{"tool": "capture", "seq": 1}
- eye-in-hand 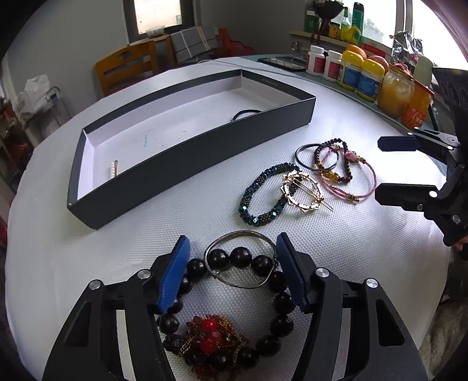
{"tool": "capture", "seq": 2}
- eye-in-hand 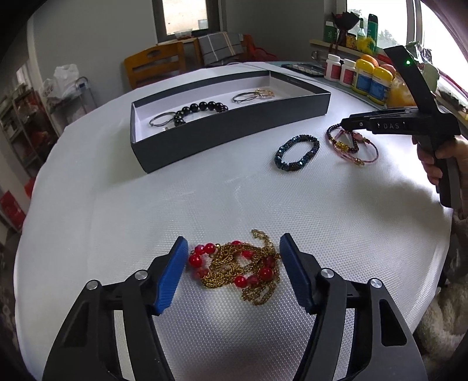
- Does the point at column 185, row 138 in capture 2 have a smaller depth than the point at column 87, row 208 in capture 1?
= nope
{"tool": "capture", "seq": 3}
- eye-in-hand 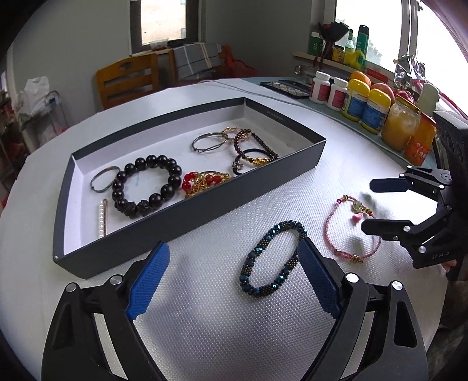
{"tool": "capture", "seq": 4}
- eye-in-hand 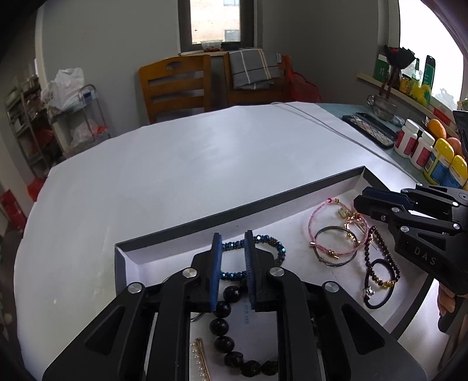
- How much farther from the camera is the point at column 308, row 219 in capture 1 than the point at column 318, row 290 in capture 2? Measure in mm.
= 72
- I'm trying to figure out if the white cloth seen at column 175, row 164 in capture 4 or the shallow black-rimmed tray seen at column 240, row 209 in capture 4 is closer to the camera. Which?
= shallow black-rimmed tray
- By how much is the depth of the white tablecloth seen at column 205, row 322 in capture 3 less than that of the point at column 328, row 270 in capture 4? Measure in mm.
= 43
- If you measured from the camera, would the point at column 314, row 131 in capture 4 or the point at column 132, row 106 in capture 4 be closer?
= point at column 314, row 131 in capture 4
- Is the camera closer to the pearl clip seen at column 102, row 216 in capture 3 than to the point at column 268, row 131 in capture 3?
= yep
